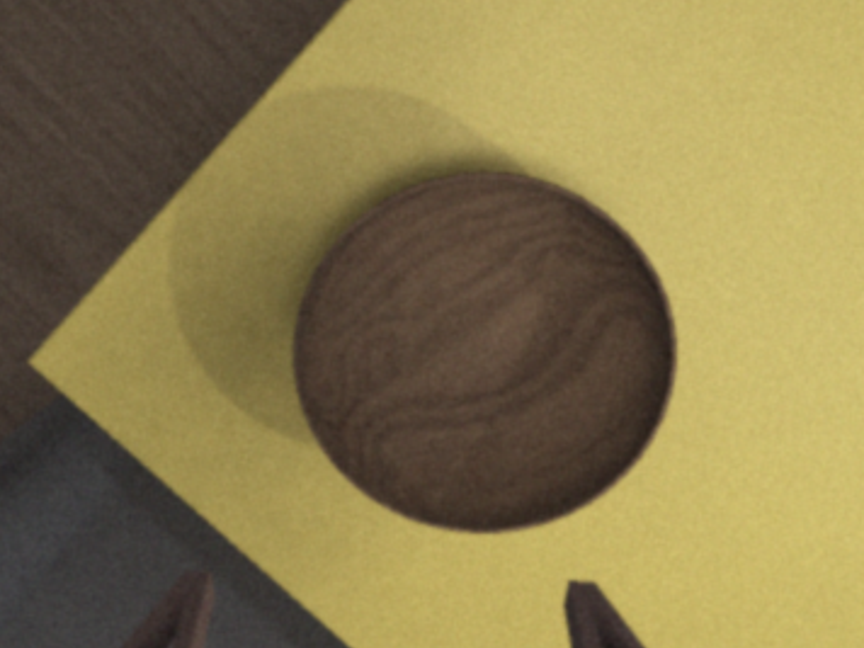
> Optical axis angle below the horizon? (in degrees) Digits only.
73
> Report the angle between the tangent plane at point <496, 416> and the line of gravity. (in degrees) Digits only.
64
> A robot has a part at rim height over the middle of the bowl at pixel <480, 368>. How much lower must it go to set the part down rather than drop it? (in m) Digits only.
0.07
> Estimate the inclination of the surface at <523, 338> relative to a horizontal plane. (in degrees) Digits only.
0
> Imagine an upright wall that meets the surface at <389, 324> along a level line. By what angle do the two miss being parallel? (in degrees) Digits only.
64
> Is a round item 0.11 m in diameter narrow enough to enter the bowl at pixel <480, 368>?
yes
